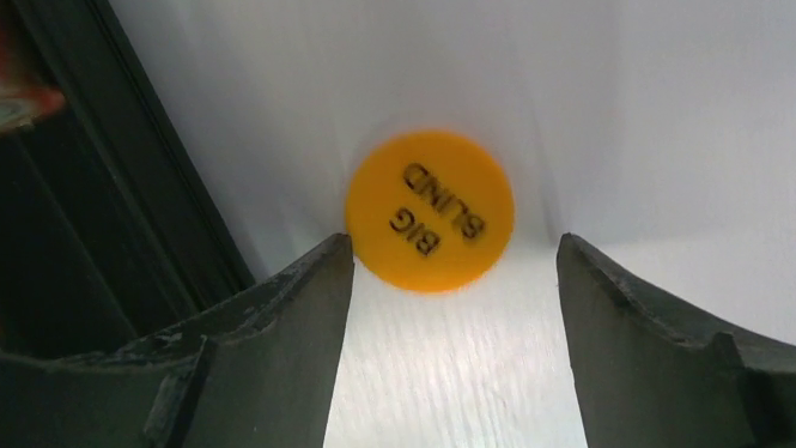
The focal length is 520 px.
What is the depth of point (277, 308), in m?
0.090
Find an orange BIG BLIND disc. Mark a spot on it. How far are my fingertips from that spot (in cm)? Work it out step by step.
Where the fingertips would meet: at (454, 243), depth: about 14.9 cm
Orange BIG BLIND disc: at (429, 197), depth: about 14.5 cm
Forward = object depth - fingertip depth = 14.5 - 14.9 = -0.4 cm
Right of the fingertips: about -0.7 cm
Down from the fingertips: about -1.3 cm
Total distance = sqrt(forward^2 + right^2 + down^2) = sqrt((-0.4)^2 + (-0.7)^2 + (-1.3)^2) = 1.5 cm
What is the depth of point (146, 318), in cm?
13.8
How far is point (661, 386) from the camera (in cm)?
7.5
